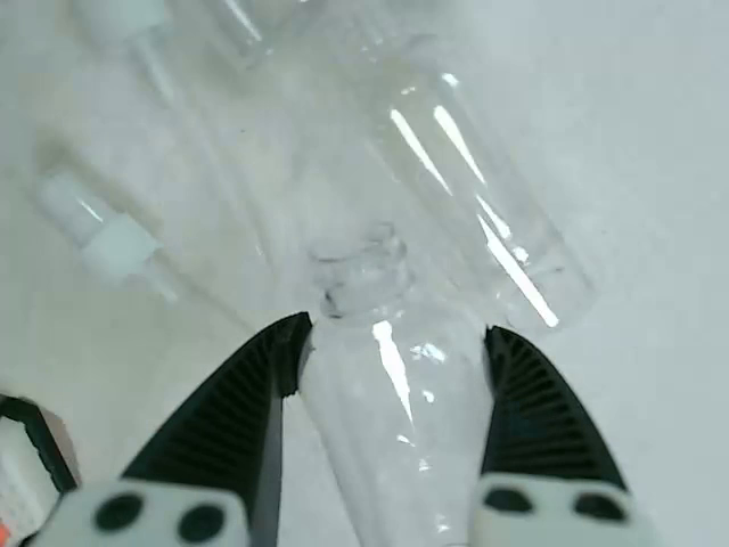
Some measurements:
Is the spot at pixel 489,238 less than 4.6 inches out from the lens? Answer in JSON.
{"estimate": false}
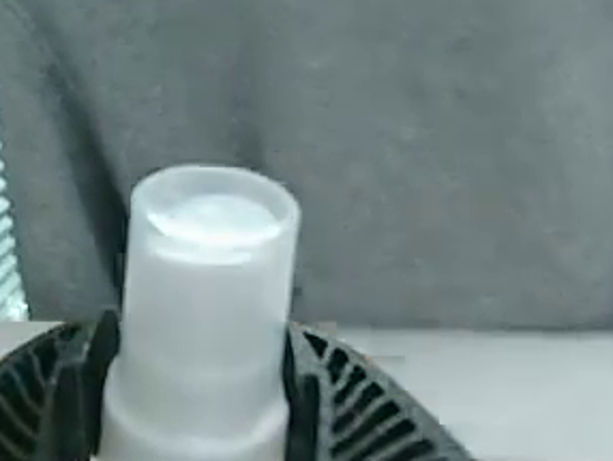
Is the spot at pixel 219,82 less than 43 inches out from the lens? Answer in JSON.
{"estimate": true}
